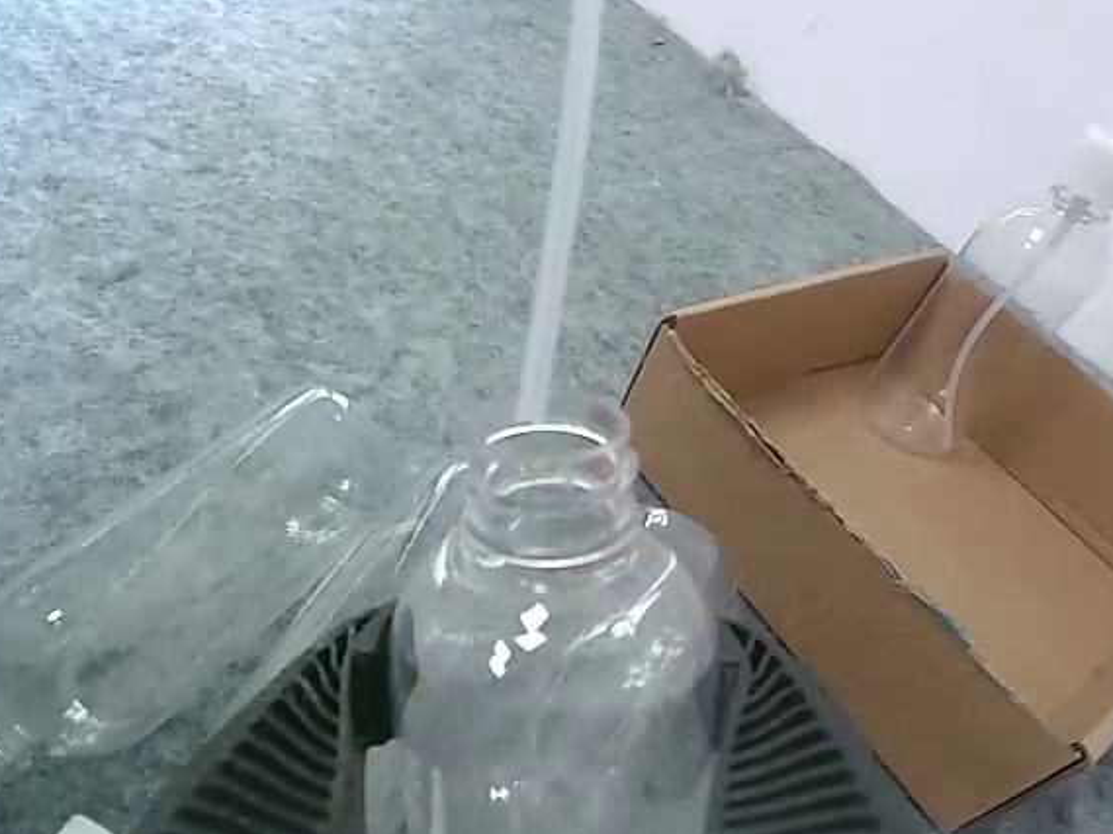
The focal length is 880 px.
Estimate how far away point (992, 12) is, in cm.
43.7
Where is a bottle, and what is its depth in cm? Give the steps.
Position in the image: (1037, 261)
Opposite edges: (992, 222), (1081, 304)
Apparent span = sqrt((1081 - 992)**2 + (304 - 222)**2) = 121 px
Real span ~ 3.9 cm
Distance from the camera = focal length * real span / apparent span = 880 * 3.9 / 121 = 28.4 cm
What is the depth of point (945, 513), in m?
0.324
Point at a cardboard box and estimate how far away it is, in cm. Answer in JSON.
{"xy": [969, 598], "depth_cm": 29.7}
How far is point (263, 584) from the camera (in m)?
0.225
